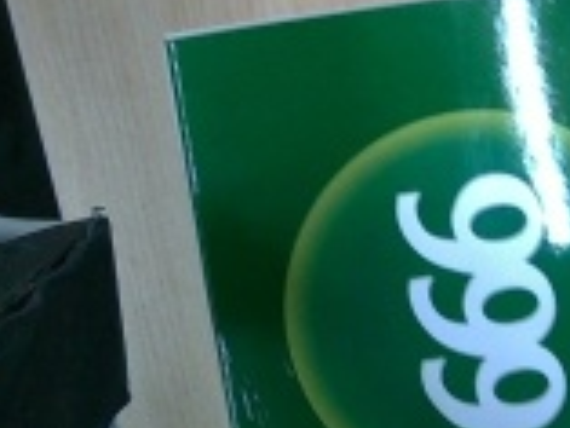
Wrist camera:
### How far does the camera sit from pixel column 422, row 74 in cm? Round it. Say it as you would aloud.
ten centimetres

### Depth estimate for pixel column 274, row 339, please. I need it in cm. Round it. Say it as you would aloud.
eleven centimetres

### Would you say pixel column 335, row 382 or pixel column 128, row 63 is farther from the camera?
pixel column 128, row 63

### What is the depth value of pixel column 346, row 415 in cm? Round it. Say it as you would aloud.
eleven centimetres

### I want to know how far pixel column 528, row 96 is from the camera. I need it in cm. Round it. Say it as you would aloud.
ten centimetres

### How far into the scene is pixel column 132, row 12, counting from the camera in cm? Round it. Say it as you would aloud.
eighteen centimetres

